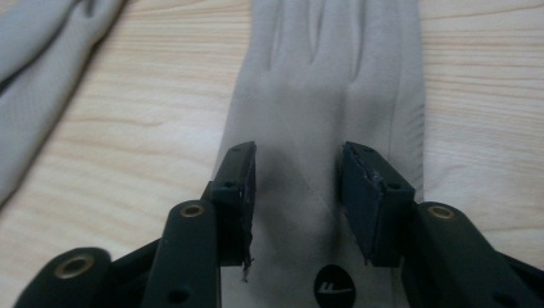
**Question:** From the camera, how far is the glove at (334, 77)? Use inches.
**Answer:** 4.9 inches, roughly.

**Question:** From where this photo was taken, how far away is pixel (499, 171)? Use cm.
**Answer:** Somewhere near 10.7 centimeters.

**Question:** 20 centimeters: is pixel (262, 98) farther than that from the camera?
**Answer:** no

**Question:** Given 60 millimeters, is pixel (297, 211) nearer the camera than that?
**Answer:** no

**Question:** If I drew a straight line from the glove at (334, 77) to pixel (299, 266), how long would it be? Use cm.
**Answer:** 8.2 centimeters

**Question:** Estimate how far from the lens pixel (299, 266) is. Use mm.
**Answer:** Close to 86 millimeters.

